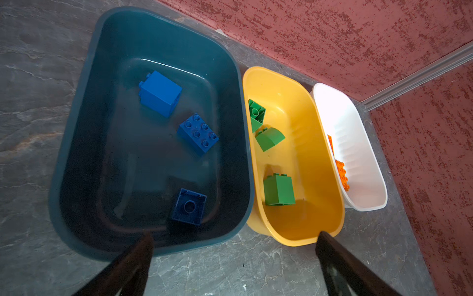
To fix the centring error on the dark teal plastic tub located at (125, 158), should the camera be rotated right or left?
(a) right (b) left
Answer:
b
Suppose the cube located at (160, 93) gets nudged to the right in the picture; would it end up more centred?
(a) no (b) yes
Answer:
b
Leave the leftmost of the two items and take the other. Which one gets taken, the green lego located at (278, 184) or the cube located at (160, 93)?
(a) the green lego (b) the cube
Answer:
a
